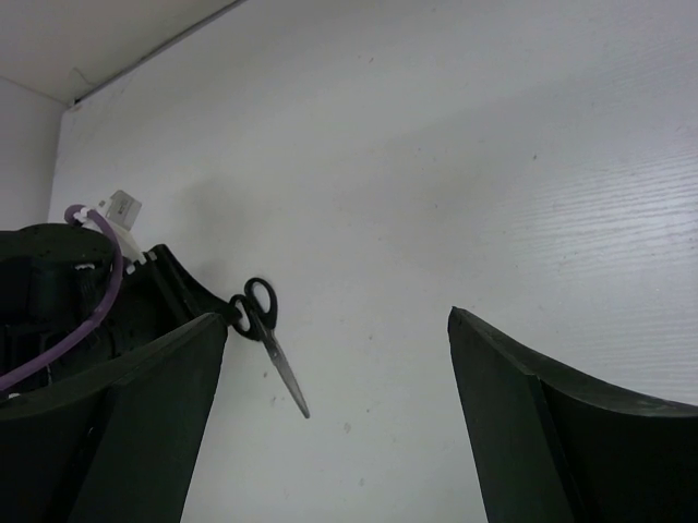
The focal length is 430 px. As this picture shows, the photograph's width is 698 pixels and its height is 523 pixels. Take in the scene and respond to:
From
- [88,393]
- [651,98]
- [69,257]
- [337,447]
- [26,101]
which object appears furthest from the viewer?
[26,101]

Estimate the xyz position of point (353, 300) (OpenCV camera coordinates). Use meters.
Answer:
(0.003, 0.033, 0.402)

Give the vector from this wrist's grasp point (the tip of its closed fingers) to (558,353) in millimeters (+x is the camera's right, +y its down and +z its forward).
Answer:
(154, 45, 157)

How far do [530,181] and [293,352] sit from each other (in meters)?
0.266

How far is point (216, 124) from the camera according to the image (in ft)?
1.828

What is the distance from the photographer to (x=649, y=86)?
0.305 metres

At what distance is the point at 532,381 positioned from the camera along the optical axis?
8.4 cm

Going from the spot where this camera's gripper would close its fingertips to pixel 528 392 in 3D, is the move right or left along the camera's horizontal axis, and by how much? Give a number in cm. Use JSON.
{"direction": "right", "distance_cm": 3.9}

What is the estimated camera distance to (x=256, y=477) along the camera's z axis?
425 millimetres

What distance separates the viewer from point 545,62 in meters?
0.347

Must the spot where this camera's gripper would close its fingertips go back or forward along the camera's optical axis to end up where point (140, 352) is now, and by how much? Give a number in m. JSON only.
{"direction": "back", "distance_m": 0.044}

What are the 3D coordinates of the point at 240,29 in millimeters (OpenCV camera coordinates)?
(-148, -313, 570)

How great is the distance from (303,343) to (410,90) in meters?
0.265

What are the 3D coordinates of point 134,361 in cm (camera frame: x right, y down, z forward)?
(-5.0, 2.2, 9.9)

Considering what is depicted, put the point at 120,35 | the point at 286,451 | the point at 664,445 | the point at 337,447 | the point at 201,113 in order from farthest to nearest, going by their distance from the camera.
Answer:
the point at 120,35
the point at 201,113
the point at 286,451
the point at 337,447
the point at 664,445

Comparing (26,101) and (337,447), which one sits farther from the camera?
(26,101)

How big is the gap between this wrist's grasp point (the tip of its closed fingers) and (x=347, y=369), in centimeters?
25.6

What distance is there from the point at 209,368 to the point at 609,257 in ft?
0.926

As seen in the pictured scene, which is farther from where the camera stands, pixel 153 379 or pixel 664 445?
pixel 153 379

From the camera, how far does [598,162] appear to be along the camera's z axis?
1.032ft

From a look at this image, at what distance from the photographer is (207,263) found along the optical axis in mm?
518

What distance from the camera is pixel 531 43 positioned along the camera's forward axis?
0.357 meters

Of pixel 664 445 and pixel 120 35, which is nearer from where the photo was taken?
pixel 664 445

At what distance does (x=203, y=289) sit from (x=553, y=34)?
0.388 m

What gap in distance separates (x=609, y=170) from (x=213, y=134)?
454 millimetres

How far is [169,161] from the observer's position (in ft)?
1.964

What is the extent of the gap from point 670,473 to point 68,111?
1.000 meters
